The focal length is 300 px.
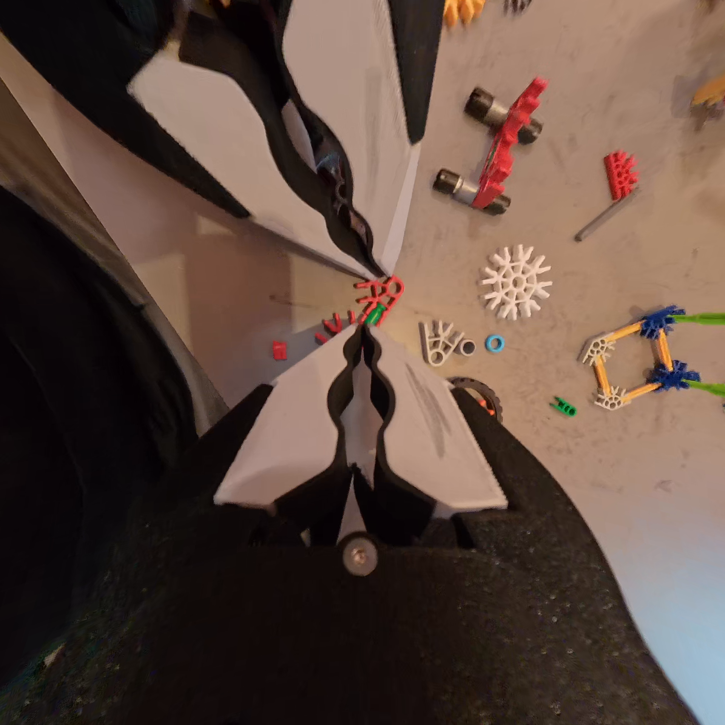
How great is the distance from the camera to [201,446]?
0.076 m

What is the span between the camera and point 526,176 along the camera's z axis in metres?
0.157

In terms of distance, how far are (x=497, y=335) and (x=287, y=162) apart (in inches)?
5.02

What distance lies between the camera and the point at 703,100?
15.6cm

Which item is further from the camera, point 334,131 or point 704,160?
point 704,160

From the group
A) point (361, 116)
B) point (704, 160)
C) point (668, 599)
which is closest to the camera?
point (361, 116)

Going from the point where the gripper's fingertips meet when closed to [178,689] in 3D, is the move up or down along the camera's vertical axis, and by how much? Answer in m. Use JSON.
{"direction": "down", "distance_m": 0.056}

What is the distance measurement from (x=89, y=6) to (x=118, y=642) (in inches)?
4.43

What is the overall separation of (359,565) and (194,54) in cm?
11.3

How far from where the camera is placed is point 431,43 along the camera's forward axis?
0.067 meters

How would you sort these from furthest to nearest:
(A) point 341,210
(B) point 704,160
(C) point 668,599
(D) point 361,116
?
(C) point 668,599 > (B) point 704,160 > (A) point 341,210 > (D) point 361,116

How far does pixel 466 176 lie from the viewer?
154mm

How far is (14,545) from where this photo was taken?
0.126m

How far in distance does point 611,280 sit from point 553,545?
0.565ft

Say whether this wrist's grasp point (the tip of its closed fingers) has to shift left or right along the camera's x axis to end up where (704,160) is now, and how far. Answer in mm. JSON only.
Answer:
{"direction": "right", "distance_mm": 185}

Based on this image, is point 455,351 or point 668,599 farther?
point 668,599

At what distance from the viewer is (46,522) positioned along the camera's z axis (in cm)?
13.7

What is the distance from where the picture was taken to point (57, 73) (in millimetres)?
69

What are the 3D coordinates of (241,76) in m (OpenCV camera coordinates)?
(-0.029, -0.069, 0.073)

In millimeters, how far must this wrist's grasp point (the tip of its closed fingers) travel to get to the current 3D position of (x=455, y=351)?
51

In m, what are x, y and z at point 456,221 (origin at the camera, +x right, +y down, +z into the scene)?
(0.048, -0.072, 0.156)

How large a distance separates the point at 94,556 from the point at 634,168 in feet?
1.166

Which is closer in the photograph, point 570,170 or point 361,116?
point 361,116

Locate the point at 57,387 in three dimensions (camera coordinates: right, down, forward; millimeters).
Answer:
(-153, 13, 153)

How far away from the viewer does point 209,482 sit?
0.067m

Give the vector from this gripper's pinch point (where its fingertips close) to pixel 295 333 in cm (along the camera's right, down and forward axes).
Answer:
(-3.5, 0.0, 0.3)

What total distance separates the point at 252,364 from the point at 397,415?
0.317 ft
